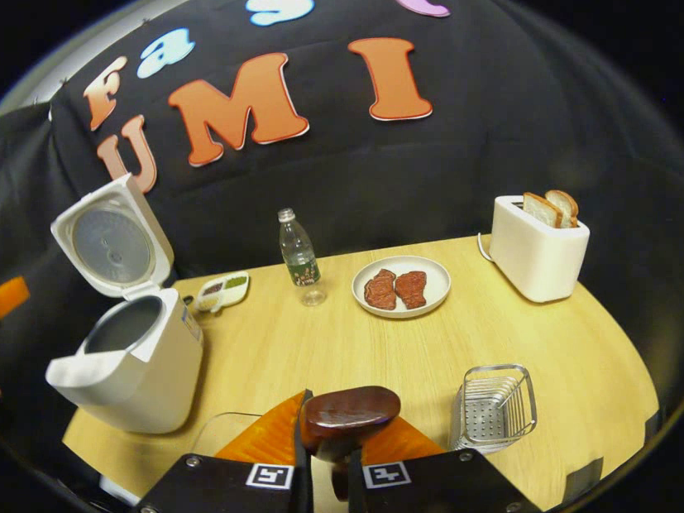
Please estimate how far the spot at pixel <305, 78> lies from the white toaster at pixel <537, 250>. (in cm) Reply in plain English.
Just about 67.5 centimetres.
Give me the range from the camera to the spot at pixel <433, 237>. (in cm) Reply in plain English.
Roughly 76.5 centimetres.
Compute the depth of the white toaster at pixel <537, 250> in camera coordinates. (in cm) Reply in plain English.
That's 36.1 centimetres.
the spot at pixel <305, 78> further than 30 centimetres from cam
yes
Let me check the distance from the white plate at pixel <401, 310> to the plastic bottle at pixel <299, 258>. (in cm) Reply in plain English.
Approximately 22.2 centimetres.
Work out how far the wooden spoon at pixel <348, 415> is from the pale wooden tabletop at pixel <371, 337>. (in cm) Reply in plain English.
Roughly 37.9 centimetres.
